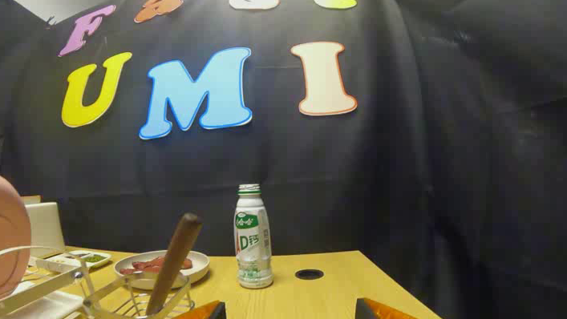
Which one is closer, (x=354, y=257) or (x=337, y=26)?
(x=354, y=257)

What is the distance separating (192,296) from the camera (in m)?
0.333

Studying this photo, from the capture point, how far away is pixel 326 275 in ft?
1.345

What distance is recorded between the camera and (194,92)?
0.731 m

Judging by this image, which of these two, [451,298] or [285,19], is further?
[285,19]

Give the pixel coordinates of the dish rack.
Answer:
(14,303)

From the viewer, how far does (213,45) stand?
770mm

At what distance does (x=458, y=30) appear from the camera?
549 mm

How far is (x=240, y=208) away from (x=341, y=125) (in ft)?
1.419

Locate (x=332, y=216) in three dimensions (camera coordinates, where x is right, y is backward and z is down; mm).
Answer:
(128, -664, 170)

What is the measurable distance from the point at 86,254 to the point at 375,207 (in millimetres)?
800

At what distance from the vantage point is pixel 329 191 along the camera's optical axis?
2.226ft

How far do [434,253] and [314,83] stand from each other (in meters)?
0.643

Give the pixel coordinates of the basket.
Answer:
[139,311]

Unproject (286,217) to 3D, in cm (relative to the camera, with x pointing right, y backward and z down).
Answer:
(0.8, -66.1, 17.1)

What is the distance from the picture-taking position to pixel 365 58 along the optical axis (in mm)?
753

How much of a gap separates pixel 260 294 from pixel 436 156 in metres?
0.600

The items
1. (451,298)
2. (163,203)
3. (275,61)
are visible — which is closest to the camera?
(451,298)

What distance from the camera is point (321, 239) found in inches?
25.60
